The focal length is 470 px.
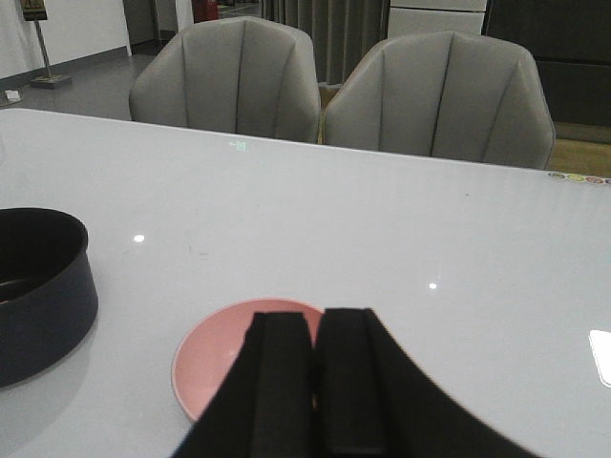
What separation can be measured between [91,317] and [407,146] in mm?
854

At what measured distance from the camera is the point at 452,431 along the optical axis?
0.072 meters

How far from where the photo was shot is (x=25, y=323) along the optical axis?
0.373 m

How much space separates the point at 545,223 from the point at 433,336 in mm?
297

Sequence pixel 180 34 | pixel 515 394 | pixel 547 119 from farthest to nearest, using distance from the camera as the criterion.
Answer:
pixel 180 34
pixel 547 119
pixel 515 394

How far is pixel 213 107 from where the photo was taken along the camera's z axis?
1.226 metres

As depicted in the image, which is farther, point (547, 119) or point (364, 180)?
point (547, 119)

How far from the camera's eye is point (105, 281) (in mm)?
516

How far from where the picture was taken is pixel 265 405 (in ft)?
0.271

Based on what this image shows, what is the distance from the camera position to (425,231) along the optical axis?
24.45 inches

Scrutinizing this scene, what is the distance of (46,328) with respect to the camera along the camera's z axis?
39.0 centimetres

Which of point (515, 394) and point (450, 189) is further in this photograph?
point (450, 189)

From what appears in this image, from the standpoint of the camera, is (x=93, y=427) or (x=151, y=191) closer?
(x=93, y=427)

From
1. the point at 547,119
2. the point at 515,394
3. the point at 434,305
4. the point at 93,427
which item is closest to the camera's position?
the point at 93,427

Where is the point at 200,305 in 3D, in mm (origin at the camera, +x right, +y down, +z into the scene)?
(-106, 90, 485)

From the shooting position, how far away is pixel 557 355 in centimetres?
43.5

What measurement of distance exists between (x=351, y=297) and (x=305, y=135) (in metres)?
0.649

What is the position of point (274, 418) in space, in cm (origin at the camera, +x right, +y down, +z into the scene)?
(-0.5, 3.4, 8.0)

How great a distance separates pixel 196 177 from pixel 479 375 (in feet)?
1.683

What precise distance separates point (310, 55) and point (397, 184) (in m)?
0.528

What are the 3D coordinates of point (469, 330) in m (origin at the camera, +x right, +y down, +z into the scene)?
(0.163, 0.110, 0.461)

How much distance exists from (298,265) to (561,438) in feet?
0.983

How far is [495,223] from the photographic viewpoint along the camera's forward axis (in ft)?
2.101
